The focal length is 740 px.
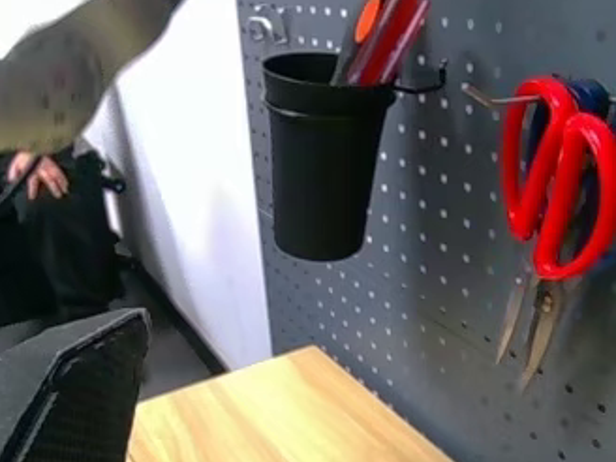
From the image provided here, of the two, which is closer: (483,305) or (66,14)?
(66,14)

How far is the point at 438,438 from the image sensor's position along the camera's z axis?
22.25 inches

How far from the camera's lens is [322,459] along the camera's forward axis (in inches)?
21.53

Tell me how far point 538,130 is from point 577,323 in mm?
117

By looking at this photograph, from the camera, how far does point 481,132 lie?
42.7cm

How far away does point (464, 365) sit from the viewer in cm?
50.9

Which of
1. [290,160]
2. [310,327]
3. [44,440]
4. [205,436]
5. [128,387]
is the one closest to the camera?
[44,440]

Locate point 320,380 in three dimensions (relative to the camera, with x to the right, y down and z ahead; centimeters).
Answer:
(1.1, 13.2, 64.8)

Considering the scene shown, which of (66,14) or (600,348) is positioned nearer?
(66,14)

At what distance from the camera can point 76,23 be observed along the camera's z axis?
11.71 inches

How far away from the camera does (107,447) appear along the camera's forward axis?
84 millimetres

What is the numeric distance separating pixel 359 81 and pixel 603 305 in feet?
0.58

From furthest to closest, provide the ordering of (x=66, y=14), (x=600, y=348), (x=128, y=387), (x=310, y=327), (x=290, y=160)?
(x=310, y=327) > (x=290, y=160) > (x=600, y=348) > (x=66, y=14) > (x=128, y=387)

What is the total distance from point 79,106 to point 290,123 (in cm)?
14.8

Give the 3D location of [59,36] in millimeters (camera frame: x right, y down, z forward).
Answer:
(-96, -75, 296)

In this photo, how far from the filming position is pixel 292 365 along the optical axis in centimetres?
67.5

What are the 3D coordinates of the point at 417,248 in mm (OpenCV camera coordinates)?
(79, 14, 533)

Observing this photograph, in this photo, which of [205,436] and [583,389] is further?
[205,436]

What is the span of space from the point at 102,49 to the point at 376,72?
0.16 meters

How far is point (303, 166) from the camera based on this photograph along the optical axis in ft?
1.46

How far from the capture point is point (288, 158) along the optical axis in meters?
0.45

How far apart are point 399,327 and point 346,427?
0.09m

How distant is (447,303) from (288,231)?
125mm
